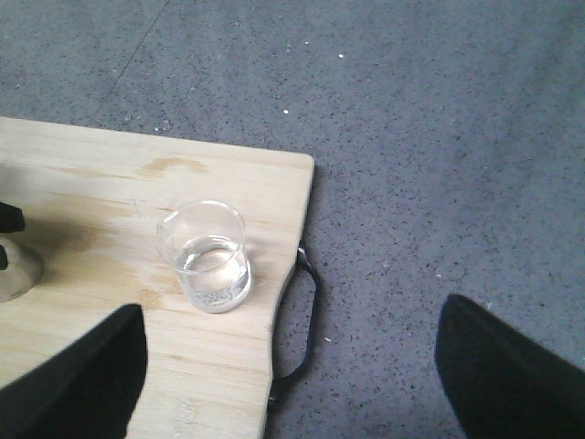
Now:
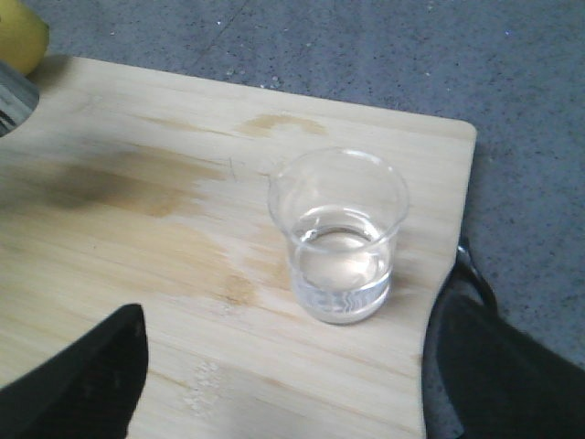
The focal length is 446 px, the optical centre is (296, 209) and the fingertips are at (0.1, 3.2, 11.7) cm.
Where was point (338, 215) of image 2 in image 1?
[208, 240]
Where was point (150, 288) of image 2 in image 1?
[83, 306]
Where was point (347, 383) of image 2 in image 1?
[225, 350]
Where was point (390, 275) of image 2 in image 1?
[250, 276]
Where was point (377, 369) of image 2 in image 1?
[243, 338]
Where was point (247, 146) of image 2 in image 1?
[146, 187]
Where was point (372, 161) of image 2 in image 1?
[222, 206]
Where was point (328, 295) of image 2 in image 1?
[207, 296]
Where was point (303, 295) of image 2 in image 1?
[192, 298]
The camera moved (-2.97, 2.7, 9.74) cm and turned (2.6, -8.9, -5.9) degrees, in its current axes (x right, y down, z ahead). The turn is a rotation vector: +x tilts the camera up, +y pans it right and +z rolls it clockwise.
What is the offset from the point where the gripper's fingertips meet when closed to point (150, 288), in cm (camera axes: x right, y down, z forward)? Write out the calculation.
In image 1: (83, 306)
Lens distortion: small, but the shift is too small to rely on once the turn is undone
Depth by eye ≈ 20.7 cm
Right of the camera = (x - centre x) · depth / focal length = (150 - 296) · 20.7 / 446 = -6.8 cm
Down from the camera = (y - centre y) · depth / focal length = (288 - 209) · 20.7 / 446 = 3.7 cm
Offset = (right, down, depth) - fingertips = (-6.8, 3.7, 20.7) - (0.1, 3.2, 11.7) = (-6.9, 0.5, 9.0) cm
Would the fingertips close on that exact spot? no
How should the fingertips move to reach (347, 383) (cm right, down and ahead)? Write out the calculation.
In image 1: (225, 350)
Lens distortion: small
Corrected for the turn = (225, 350) rotated by (-2.6, 8.9, 5.9) degrees = (279, 366)
Parallax in x = 279 - 347 = -68 px
Pixels from centre = 279 - 296 = -17 px
Depth = (focal length · move right - pixels from centre · move ahead) / parallax = (446 · (-2.97) - (-17) · 9.74) / (-68) = (-1324.62 - (-165.58)) / (-68) = -1159.04 / (-68) = 17.0 cm
Right of the camera = (x - centre x) · depth / focal length = (347 - 296) · 17.0 / 446 = 1.9 cm
Down from the camera = (y - centre y) · depth / focal length = (383 - 209) · 17.0 / 446 = 6.6 cm
Offset = (right, down, depth) - fingertips = (1.9, 6.6, 17.0) - (0.1, 3.2, 11.7) = (1.8, 3.4, 5.3) cm
Would the fingertips close on that exact spot? no
